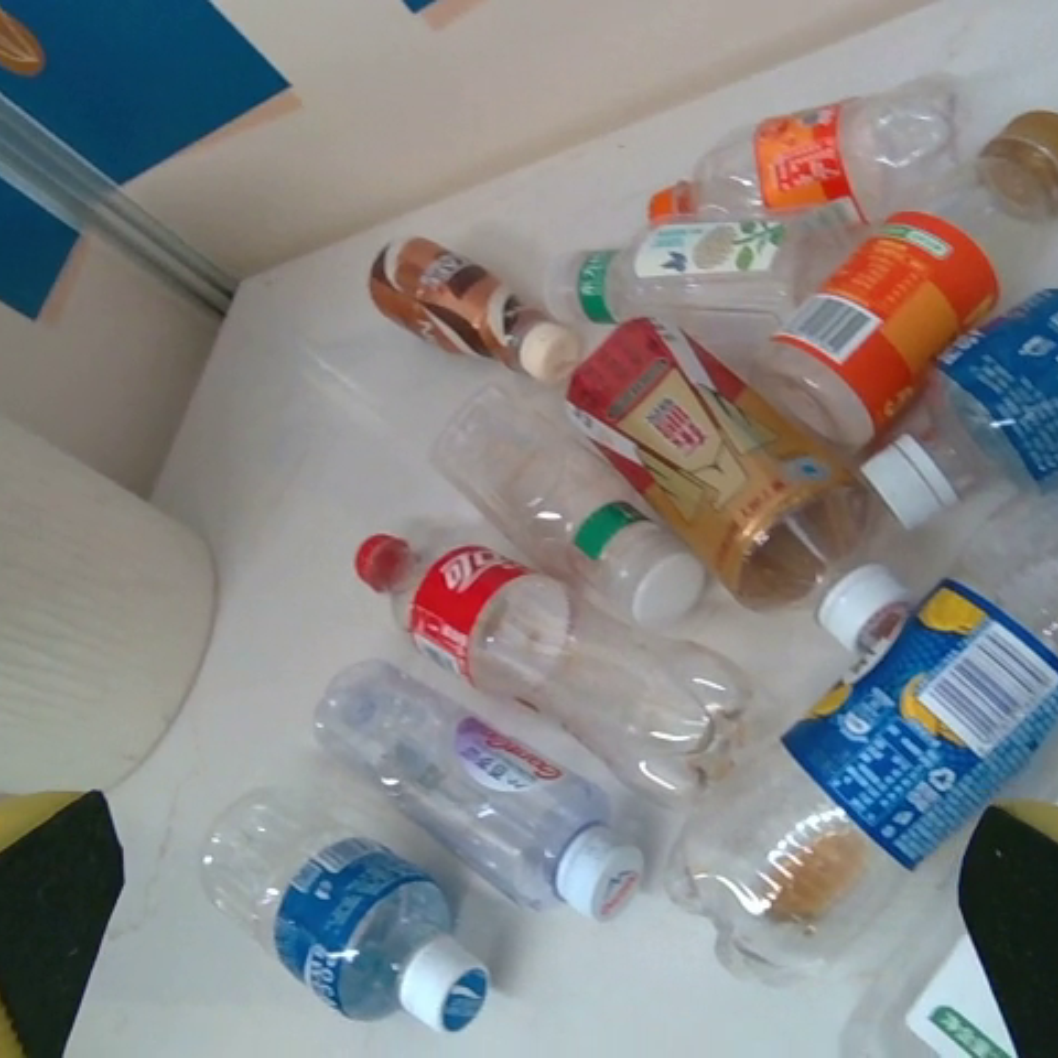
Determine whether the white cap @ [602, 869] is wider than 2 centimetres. Yes.
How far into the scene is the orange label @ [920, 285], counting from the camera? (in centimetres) The depth is 32.9 centimetres.
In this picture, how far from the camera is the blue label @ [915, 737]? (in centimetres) Maybe 25.8 centimetres.
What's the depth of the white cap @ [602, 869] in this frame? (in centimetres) Estimated at 31.9 centimetres.
